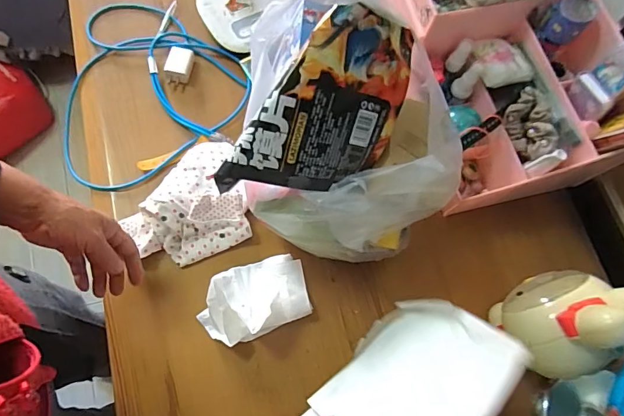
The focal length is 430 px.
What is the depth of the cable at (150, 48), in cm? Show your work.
Edges: (128, 3), (128, 191)
Physical span ~ 29.5 cm
Apparent span = 191 - 3 = 188 px
Depth = focal length * physical span / apparent span = 430 * 29.5 / 188 = 67.5 cm
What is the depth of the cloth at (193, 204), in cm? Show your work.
Edges: (125, 231), (243, 183)
Physical span ~ 17.6 cm
Apparent span = sqrt((243 - 125)**2 + (231 - 183)**2) = 127 px
Depth = focal length * physical span / apparent span = 430 * 17.6 / 127 = 59.6 cm
